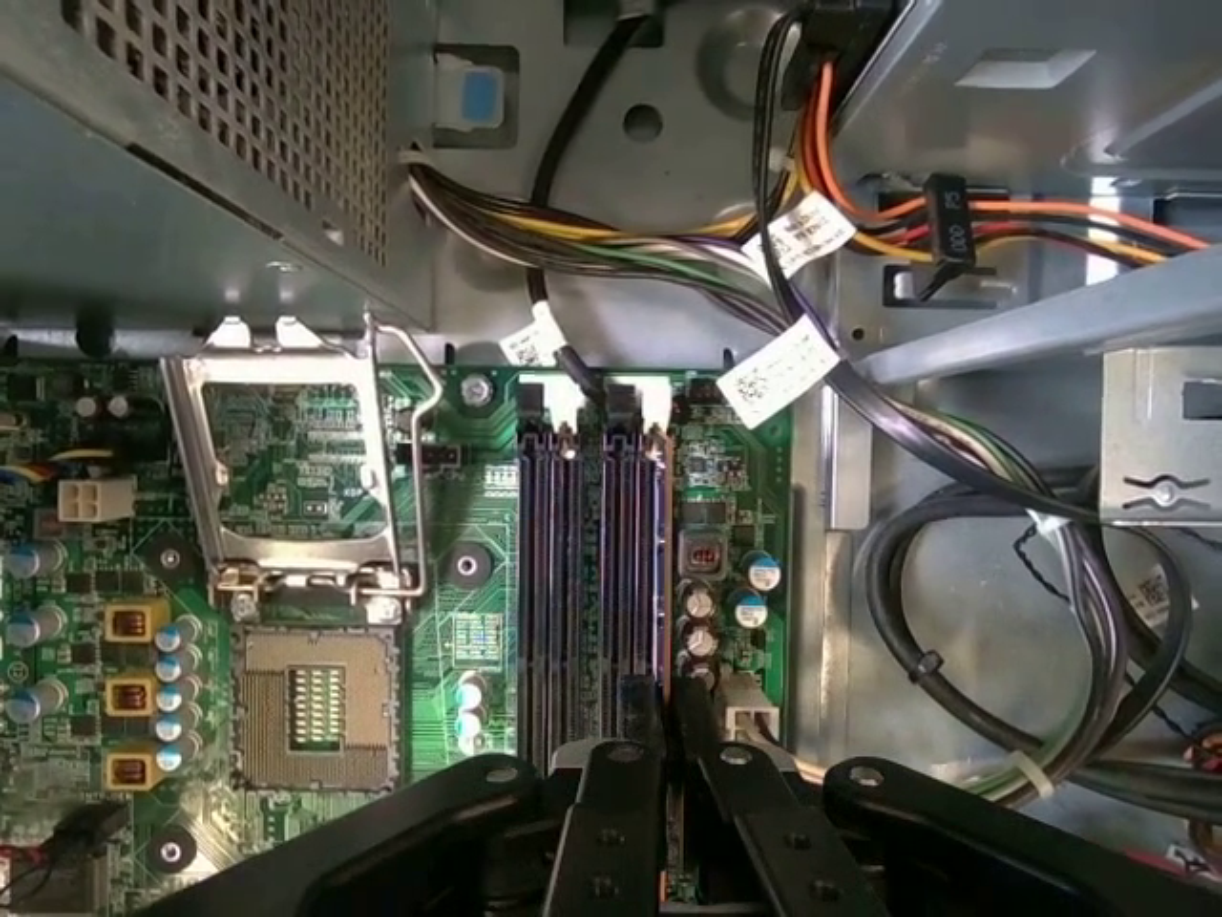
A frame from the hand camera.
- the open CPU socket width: 4.0 cm
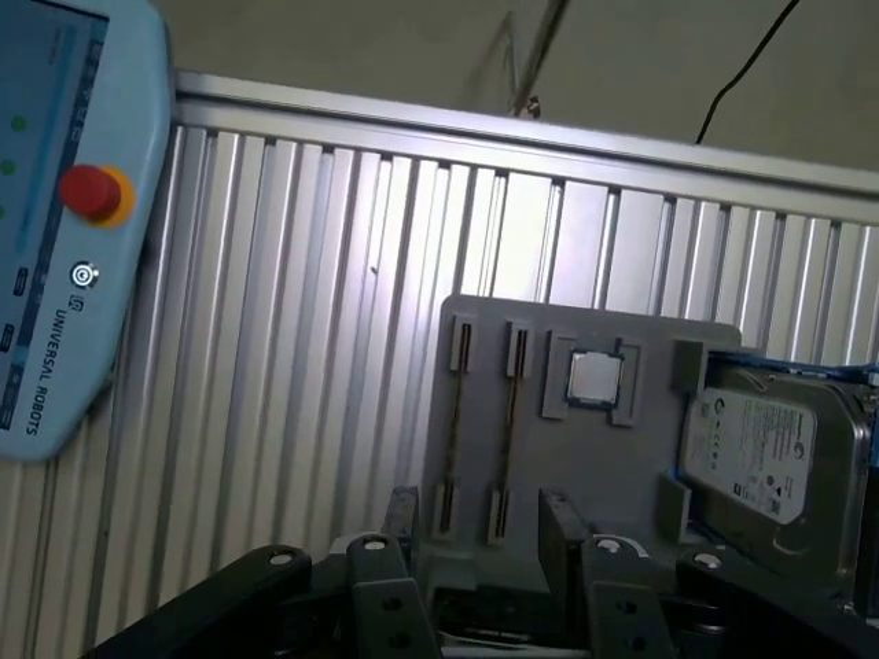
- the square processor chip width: 3.4 cm
